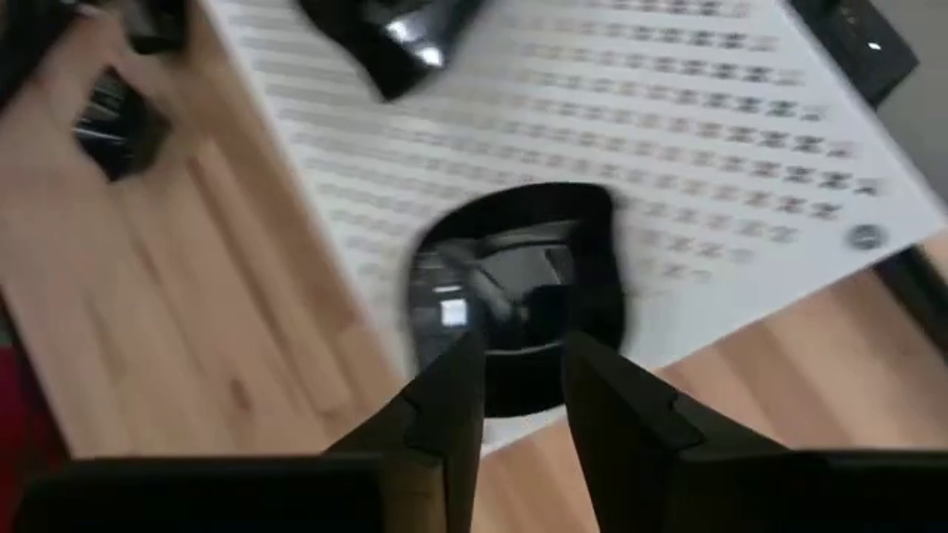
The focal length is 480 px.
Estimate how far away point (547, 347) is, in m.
0.180
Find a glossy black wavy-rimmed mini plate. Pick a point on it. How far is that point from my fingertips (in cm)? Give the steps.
Where the fingertips would meet: at (530, 350), depth ≈ 10.9 cm
Glossy black wavy-rimmed mini plate: at (514, 280), depth ≈ 18.3 cm
Forward = object depth - fingertip depth = 18.3 - 10.9 = 7.4 cm
Right of the fingertips ≈ 0.1 cm
Down from the fingertips ≈ -1.4 cm
Distance = √(forward² + right² + down²) = √(7.4² + 0.1² + (-1.4)²) = 7.5 cm
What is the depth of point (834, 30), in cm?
57.3
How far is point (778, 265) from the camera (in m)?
0.178
